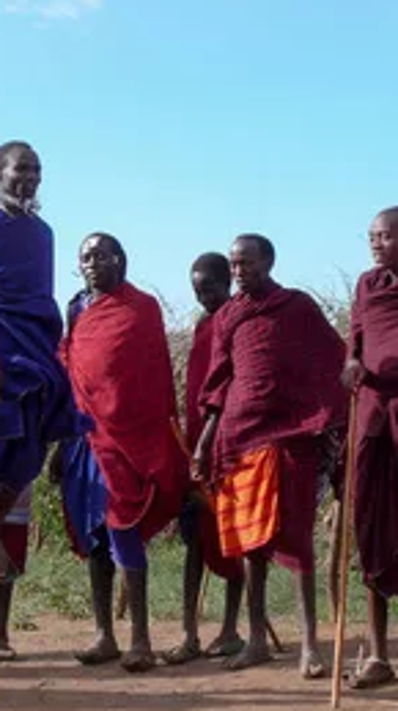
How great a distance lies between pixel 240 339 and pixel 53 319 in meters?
0.97

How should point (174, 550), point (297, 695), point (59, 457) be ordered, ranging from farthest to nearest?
point (174, 550)
point (59, 457)
point (297, 695)

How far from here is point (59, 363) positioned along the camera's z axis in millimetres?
9218

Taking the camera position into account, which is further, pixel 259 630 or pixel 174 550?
pixel 174 550

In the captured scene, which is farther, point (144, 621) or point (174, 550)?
point (174, 550)

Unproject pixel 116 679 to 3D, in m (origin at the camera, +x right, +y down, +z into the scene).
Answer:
(-0.40, 1.56, 8.71)

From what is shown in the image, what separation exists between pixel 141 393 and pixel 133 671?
139cm

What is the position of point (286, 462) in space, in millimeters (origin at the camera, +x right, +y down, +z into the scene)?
(425, 519, 8782)

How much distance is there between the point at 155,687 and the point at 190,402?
162 cm

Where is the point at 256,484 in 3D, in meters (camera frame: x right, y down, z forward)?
(0.28, 0.63, 8.82)

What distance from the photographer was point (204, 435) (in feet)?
29.9

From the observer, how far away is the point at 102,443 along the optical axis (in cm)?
914

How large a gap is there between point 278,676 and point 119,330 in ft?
6.21

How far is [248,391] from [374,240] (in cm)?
114

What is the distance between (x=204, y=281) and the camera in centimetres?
950

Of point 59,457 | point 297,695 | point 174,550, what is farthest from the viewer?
point 174,550

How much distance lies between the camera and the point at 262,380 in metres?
8.87

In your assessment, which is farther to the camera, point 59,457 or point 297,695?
point 59,457

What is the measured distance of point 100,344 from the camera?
914 centimetres

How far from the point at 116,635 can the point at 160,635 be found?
25 cm

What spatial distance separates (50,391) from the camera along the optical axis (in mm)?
9119

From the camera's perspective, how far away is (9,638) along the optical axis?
10290mm

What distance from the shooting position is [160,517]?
9136 millimetres
